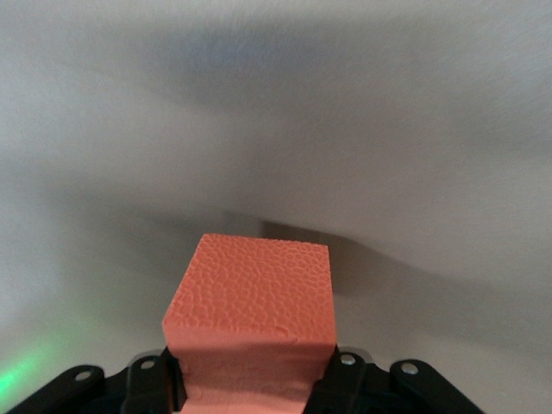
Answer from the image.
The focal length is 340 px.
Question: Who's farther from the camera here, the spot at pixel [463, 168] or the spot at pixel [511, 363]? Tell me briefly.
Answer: Farther: the spot at pixel [511, 363]

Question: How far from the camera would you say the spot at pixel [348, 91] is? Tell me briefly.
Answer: Depth: 14.3 centimeters.

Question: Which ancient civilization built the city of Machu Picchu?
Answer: The Inca built Machu Picchu.

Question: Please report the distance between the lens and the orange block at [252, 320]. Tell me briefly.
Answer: Roughly 11.6 centimeters from the viewpoint.

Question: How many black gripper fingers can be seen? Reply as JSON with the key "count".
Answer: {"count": 2}

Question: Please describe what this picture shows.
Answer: A black gripper is holding a textured orange-red block in front of a plain grey surface, with a green glow at the lower left.

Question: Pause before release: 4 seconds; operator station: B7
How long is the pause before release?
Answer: 4 seconds

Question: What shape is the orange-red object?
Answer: It is a box-like block with flat faces.

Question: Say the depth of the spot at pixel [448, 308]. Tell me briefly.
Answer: It's about 16.5 centimeters away.

